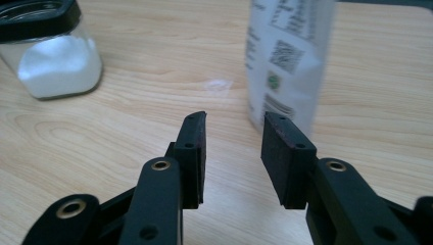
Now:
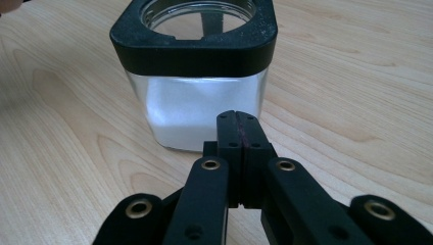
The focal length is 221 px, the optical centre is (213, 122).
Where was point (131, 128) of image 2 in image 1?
[16, 98]
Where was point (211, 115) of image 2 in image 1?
[57, 67]
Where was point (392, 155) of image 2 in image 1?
[177, 75]
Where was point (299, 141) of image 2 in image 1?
[128, 81]
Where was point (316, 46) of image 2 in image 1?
[152, 36]
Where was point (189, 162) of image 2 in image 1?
[57, 104]
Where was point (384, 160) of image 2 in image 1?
[172, 78]
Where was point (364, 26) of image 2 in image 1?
[186, 21]
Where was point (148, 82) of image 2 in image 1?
[5, 47]
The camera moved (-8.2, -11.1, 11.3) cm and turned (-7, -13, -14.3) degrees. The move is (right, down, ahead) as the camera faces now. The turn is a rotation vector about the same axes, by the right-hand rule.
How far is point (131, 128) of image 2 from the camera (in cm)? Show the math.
Match in image 1: (16, 98)
Lens distortion: small
Without the rotation = (16, 98) rotated by (7, 13, 14.3) degrees = (100, 39)
Parallax in y = 39 - 128 = -89 px
Pixels from centre = 39 - 122 = -83 px
Depth = (focal length * move down - pixels from centre * move ahead) / parallax = (221 * (-11.1) - (-83) * 11.3) / (-89) = (-2453.1 - (-937.9)) / (-89) = -1515.2 / (-89) = 17.0 cm
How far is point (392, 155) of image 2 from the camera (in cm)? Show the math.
Match in image 1: (177, 75)
Lens distortion: small
Without the rotation = (177, 75) rotated by (7, 13, 14.3) degrees = (243, 45)
Parallax in x = 243 - 392 = -149 px
Pixels from centre = 243 - 213 = 30 px
Depth = (focal length * move right - pixels from centre * move ahead) / parallax = (221 * (-8.2) - 30 * 11.3) / (-149) = (-1812.2 - 339) / (-149) = -2151.2 / (-149) = 14.4 cm
